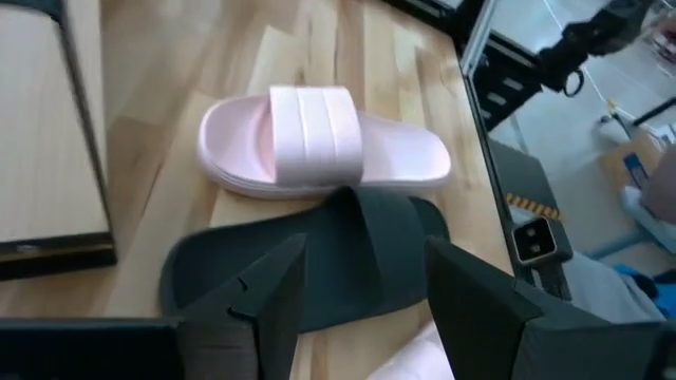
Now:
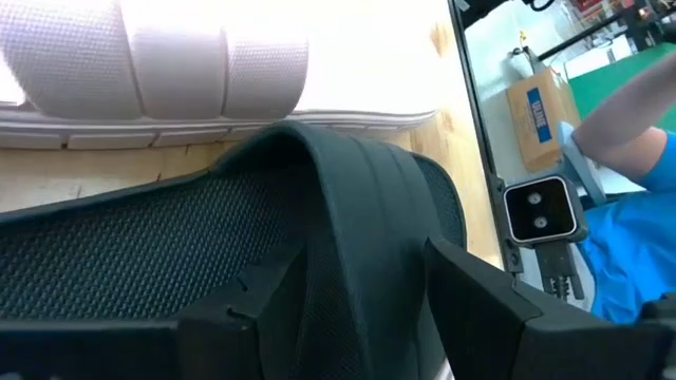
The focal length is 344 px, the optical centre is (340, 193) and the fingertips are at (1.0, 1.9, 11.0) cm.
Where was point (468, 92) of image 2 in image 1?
[487, 167]
